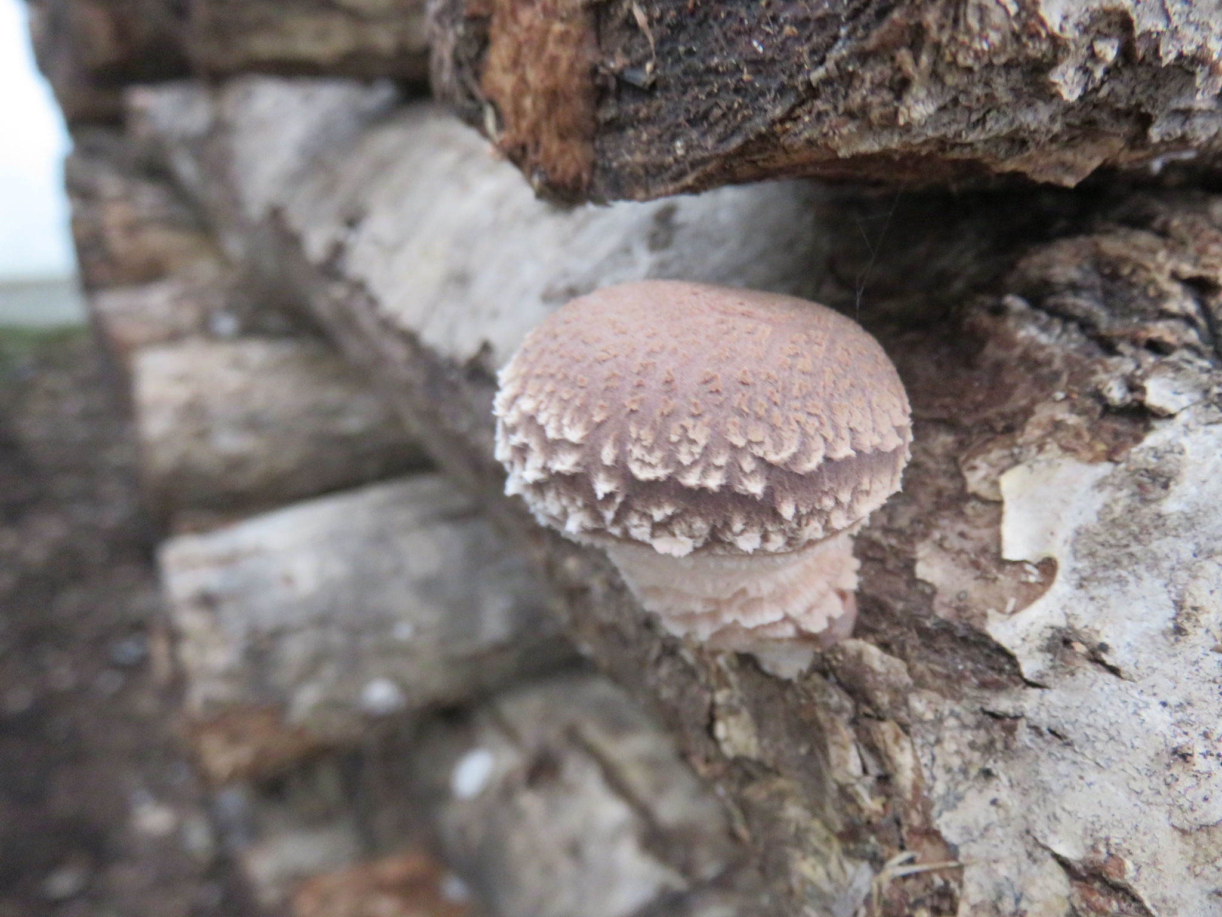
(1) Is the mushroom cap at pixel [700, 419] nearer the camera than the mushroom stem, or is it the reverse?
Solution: The mushroom cap
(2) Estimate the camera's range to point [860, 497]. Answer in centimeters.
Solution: 11.4 cm
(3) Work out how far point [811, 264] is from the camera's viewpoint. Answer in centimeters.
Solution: 15.5 cm
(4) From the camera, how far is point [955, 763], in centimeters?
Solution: 12.6 cm
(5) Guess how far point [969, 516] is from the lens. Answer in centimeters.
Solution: 13.5 cm
